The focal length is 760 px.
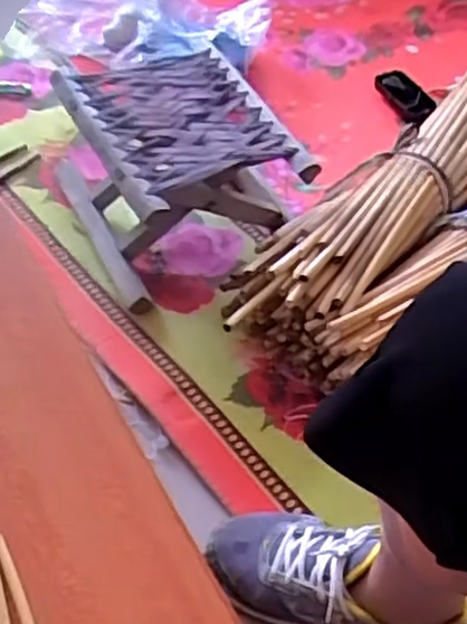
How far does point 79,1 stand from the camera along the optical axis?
1135 millimetres

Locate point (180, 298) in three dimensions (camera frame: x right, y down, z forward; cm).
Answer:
(-6.5, -1.6, 92.4)

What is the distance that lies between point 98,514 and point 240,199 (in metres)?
0.52

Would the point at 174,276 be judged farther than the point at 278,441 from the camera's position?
Yes

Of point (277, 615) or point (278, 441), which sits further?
point (278, 441)

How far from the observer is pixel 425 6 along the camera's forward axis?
4.378 feet

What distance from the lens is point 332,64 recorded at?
123.6 cm

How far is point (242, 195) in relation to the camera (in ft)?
3.09

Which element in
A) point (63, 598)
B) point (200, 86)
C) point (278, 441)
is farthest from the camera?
point (200, 86)

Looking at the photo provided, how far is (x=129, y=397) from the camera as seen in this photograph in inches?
32.73

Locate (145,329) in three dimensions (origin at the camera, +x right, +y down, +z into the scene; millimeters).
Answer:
(-103, 21, 884)

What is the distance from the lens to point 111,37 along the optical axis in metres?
1.25

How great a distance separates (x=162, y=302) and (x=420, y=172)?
352 millimetres

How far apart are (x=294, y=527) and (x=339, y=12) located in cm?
96.9

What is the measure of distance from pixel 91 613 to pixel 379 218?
0.58 m

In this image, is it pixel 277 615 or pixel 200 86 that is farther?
pixel 200 86

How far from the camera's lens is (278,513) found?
2.341 feet

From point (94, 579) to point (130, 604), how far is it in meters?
0.03

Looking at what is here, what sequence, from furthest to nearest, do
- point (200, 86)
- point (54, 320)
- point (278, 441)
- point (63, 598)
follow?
point (200, 86)
point (278, 441)
point (54, 320)
point (63, 598)

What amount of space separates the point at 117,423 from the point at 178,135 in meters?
0.43

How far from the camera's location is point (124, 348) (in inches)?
34.02

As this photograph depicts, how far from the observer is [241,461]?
0.78 metres

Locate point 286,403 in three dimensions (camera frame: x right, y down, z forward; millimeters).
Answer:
(58, 101, 833)
